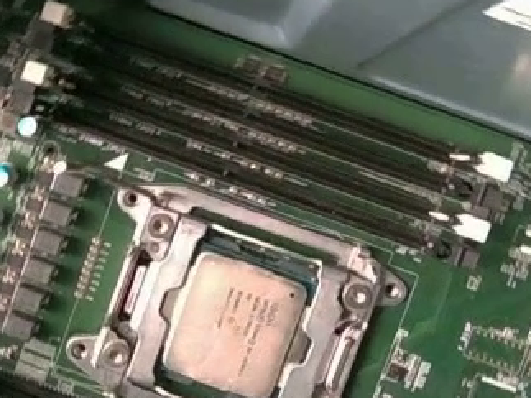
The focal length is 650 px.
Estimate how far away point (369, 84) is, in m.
0.220
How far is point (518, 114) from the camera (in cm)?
19.5
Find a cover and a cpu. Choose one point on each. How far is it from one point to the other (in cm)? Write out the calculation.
Cover: at (148, 285), depth: about 21.7 cm
Cpu: at (242, 319), depth: about 21.5 cm
Offset in the image plane: about 3.3 cm
Depth offset = 21.7 - 21.5 = 0.2 cm
Straight-line distance = sqrt(offset in the image plane^2 + depth offset^2) = sqrt(3.3^2 + 0.2^2) = 3.3 cm
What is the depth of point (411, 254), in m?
0.221
